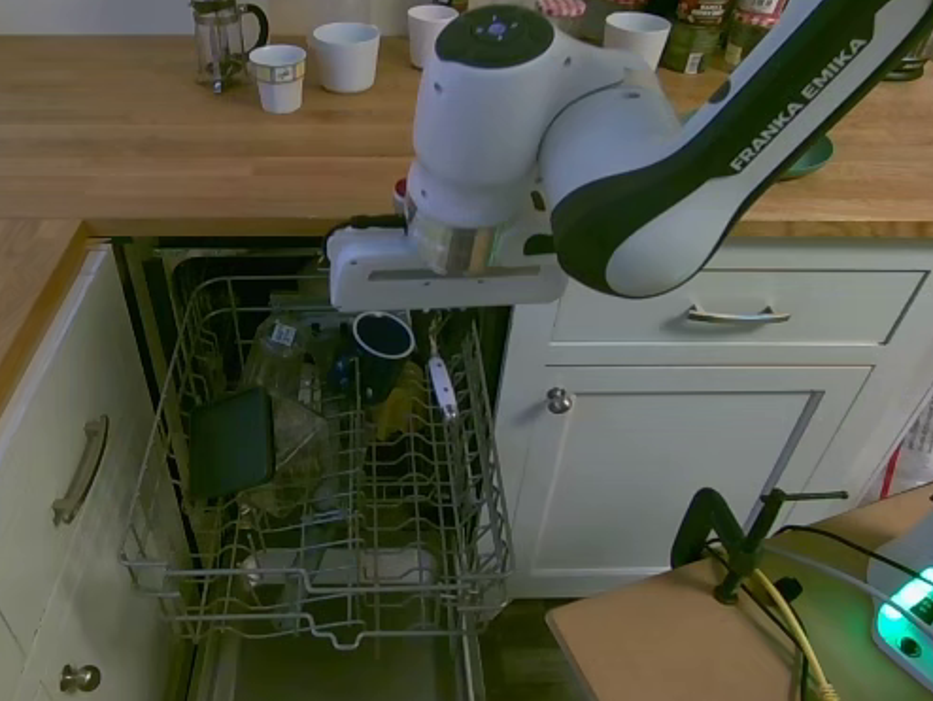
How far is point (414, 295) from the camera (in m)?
0.624
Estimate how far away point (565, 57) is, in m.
0.460
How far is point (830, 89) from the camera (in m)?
0.381
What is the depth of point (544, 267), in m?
0.607
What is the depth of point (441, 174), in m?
0.504
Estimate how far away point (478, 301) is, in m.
0.637
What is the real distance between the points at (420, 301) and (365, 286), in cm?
5.2
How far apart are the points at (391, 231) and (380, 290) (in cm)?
5.6
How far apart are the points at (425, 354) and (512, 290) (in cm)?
11.7
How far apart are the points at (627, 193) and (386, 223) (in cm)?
20.1
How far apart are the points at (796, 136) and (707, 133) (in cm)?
4.7
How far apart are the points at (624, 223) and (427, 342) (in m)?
0.291
